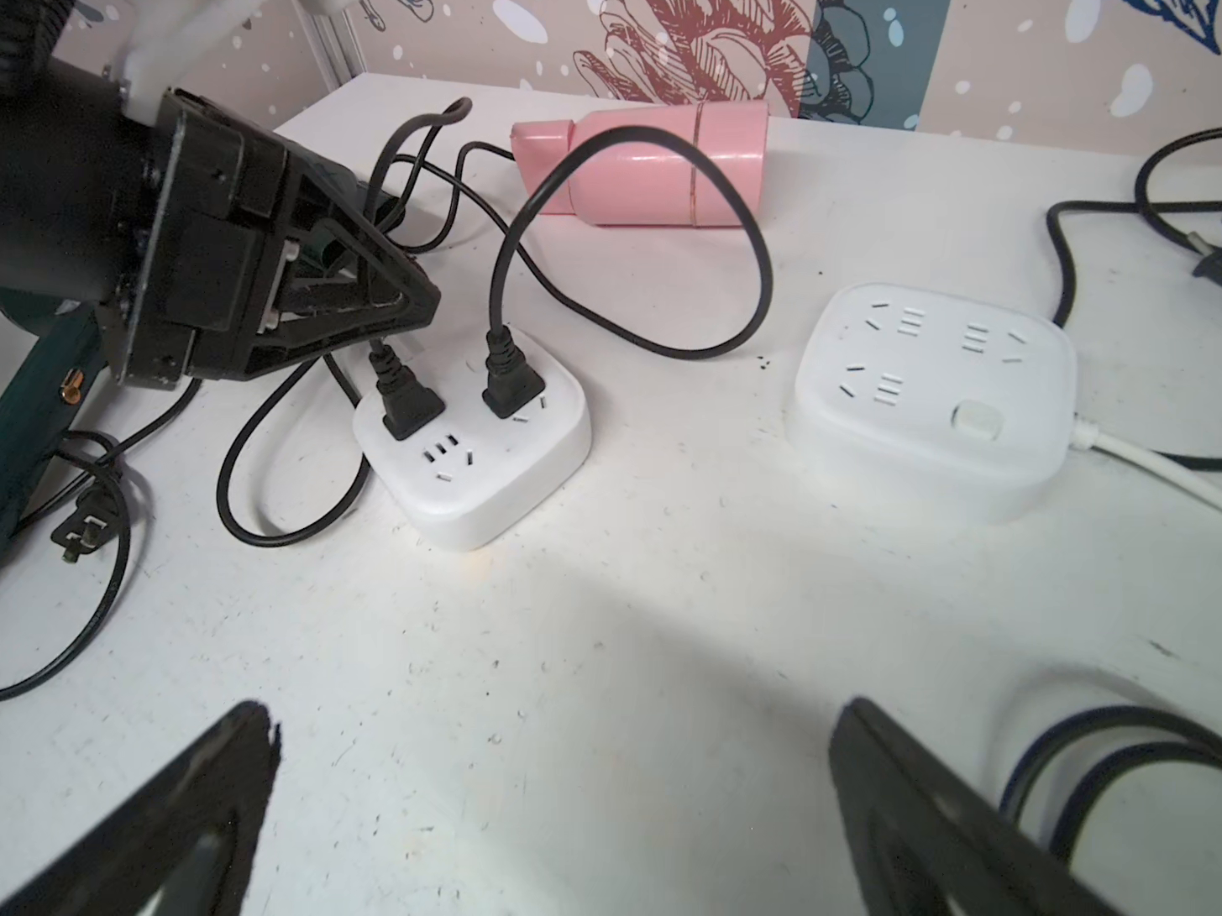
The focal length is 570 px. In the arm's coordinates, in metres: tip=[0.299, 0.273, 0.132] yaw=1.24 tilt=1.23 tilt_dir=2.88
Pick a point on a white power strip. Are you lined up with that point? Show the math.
White power strip: at (470, 473)
Going straight down, the gripper lands at: (619, 851)
Gap right in the picture ≈ -0.053 m
Gap up in the picture ≈ 0.120 m
Picture right, in the arm's axes = (cos(yaw), sin(yaw)) = (cos(1.24), sin(1.24)) = (0.325, 0.946)
Picture up, in the arm's axes = (-sin(yaw), cos(yaw)) = (-0.946, 0.325)
Move = gap right × picture right + gap up × picture up = -0.053 × (0.325, 0.946) + 0.120 × (-0.946, 0.325) = (-0.131, -0.011) m
New position = tip + move = (0.299, 0.273) + (-0.131, -0.011) = (0.168, 0.262) m
Distance to move = √((-0.131)² + (-0.011)²) = 0.131 m
Lined up (within 0.02 m)? 0.131 ≥ 0.02, so no
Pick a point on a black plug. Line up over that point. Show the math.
Black plug: at (516, 382)
Going straight down, the gripper lands at: (619, 851)
Gap right in the picture ≈ -0.032 m
Gap up in the picture ≈ 0.155 m
Picture right, in the arm's axes = (cos(yaw), sin(yaw)) = (cos(1.24), sin(1.24)) = (0.325, 0.946)
Picture up, in the arm's axes = (-sin(yaw), cos(yaw)) = (-0.946, 0.325)
Move = gap right × picture right + gap up × picture up = -0.032 × (0.325, 0.946) + 0.155 × (-0.946, 0.325) = (-0.157, 0.020) m
New position = tip + move = (0.299, 0.273) + (-0.157, 0.020) = (0.142, 0.293) m
Distance to move = √((-0.157)² + 0.020²) = 0.158 m
Lined up before moving (within 0.02 m)? 0.158 ≥ 0.02, so no
